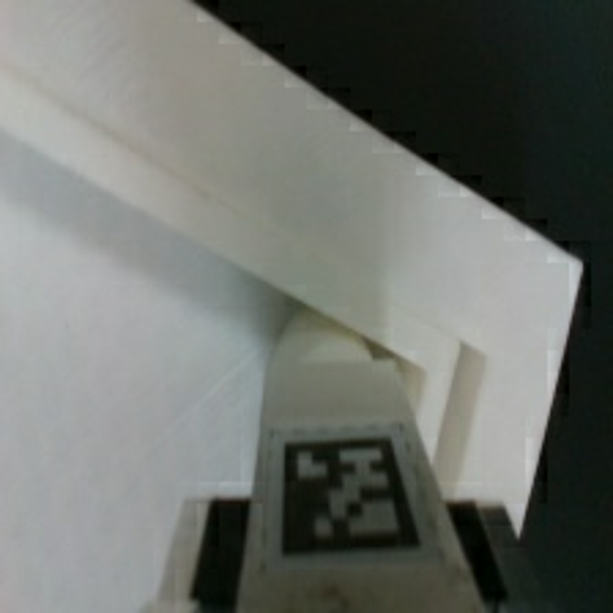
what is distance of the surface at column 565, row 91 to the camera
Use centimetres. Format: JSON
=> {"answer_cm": 13.0}
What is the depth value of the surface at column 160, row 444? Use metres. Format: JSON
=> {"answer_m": 0.130}
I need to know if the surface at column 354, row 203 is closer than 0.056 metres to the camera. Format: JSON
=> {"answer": false}
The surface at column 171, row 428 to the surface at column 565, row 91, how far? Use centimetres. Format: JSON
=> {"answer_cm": 13.1}
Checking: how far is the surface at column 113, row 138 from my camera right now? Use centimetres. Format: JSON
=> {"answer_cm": 9.4}
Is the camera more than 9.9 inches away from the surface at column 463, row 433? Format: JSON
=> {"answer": false}
